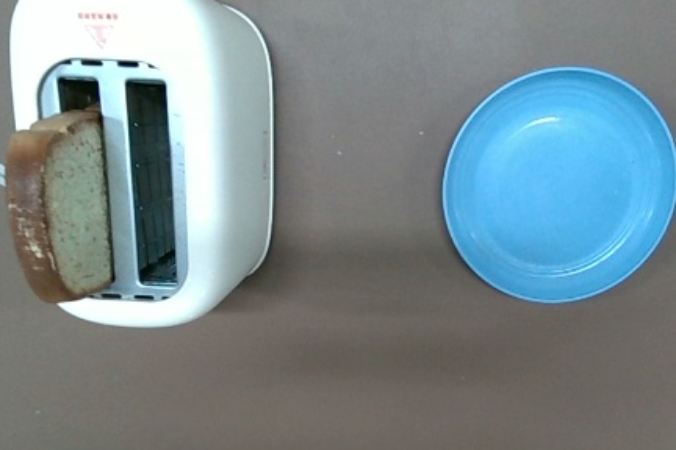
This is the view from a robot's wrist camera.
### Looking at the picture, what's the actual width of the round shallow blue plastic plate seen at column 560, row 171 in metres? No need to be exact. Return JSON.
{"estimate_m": 0.20}

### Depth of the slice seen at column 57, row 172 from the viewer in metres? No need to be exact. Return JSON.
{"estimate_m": 0.33}

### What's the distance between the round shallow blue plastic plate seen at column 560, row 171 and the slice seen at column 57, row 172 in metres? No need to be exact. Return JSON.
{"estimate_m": 0.39}

